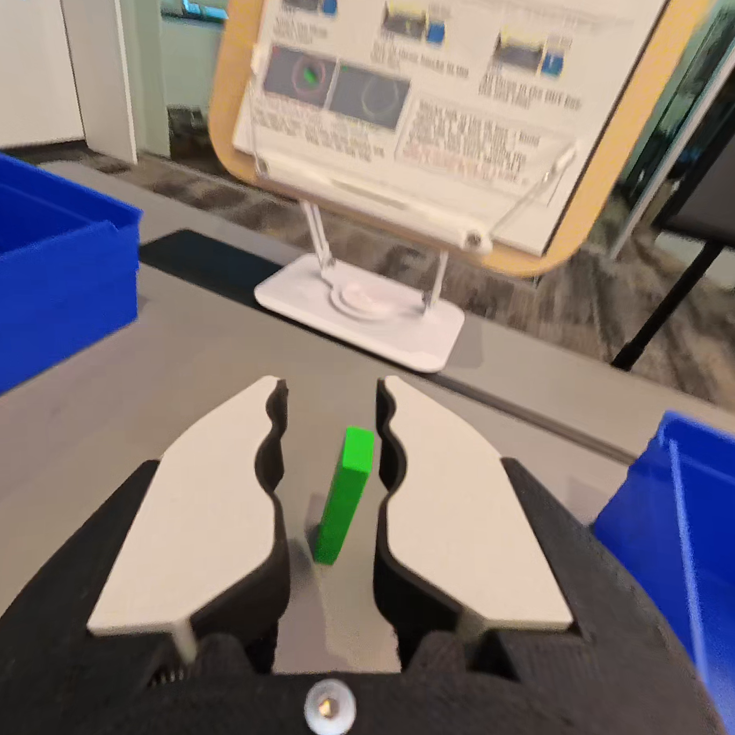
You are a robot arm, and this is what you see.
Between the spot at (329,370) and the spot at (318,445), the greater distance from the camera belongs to the spot at (329,370).
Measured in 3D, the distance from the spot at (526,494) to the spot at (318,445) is twenty-six centimetres.
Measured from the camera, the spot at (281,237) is two hundred fifty-four centimetres away.
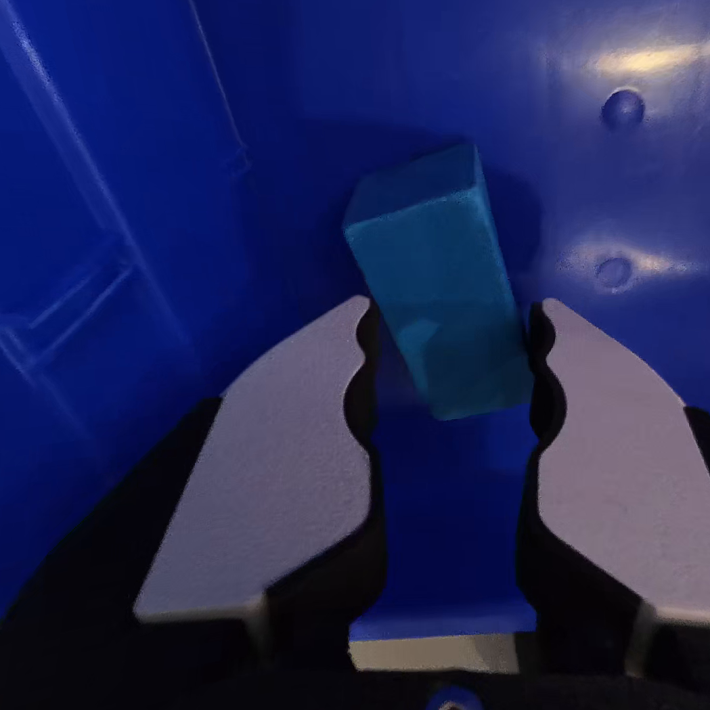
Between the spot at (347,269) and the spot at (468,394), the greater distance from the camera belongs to the spot at (347,269).
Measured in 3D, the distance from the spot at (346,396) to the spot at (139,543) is four centimetres.
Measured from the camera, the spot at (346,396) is ten centimetres away.
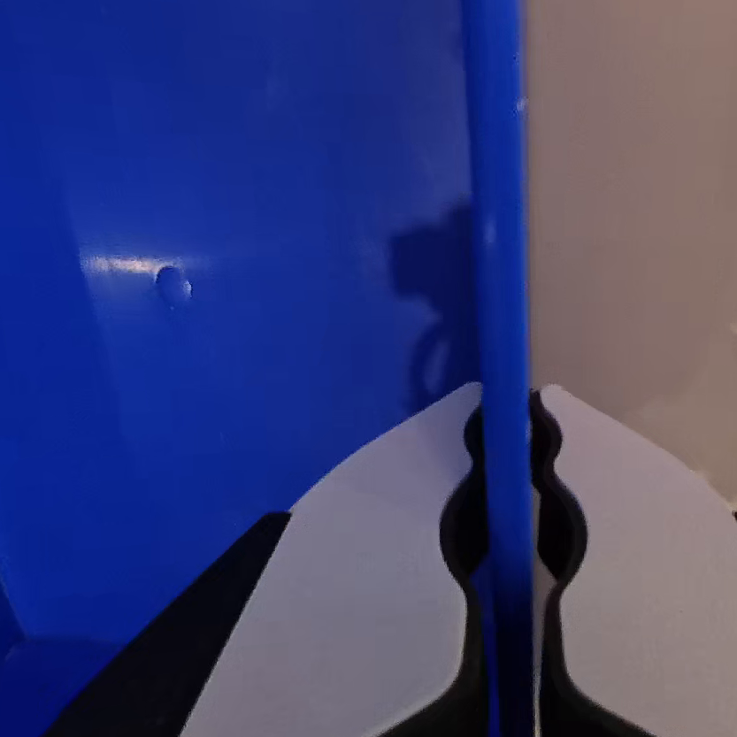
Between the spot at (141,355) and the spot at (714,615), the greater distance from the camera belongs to the spot at (141,355).
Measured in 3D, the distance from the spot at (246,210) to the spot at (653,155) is ten centimetres.
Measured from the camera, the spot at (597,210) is sixteen centimetres away.
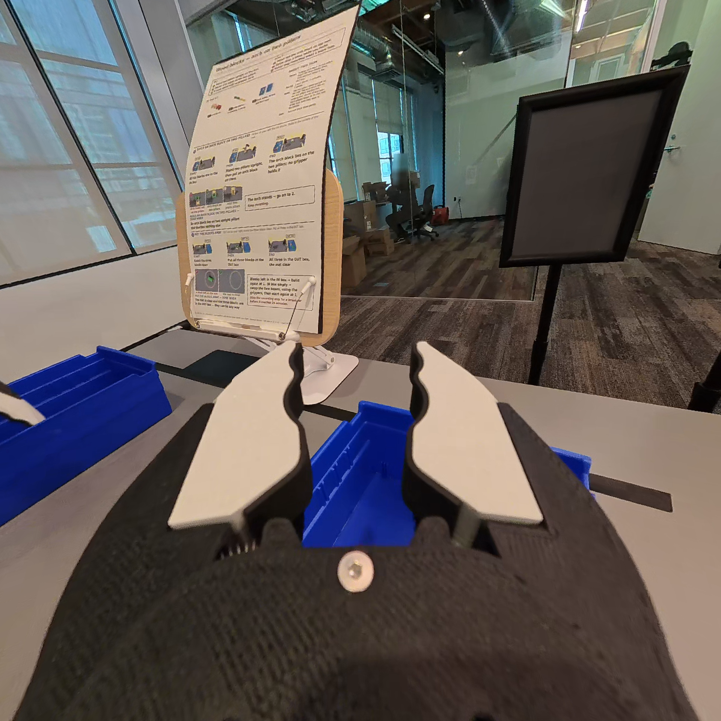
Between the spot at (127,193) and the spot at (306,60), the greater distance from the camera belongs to the spot at (127,193).
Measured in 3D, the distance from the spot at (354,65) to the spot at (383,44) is sixty-five centimetres.
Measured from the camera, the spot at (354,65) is four hundred ninety-nine centimetres away.
